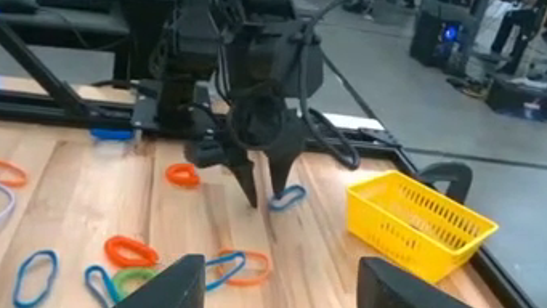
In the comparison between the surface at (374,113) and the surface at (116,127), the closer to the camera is the surface at (116,127).
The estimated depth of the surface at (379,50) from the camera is 5.353 m.
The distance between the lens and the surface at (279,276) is 0.541 m.
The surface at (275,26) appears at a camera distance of 0.555 m.
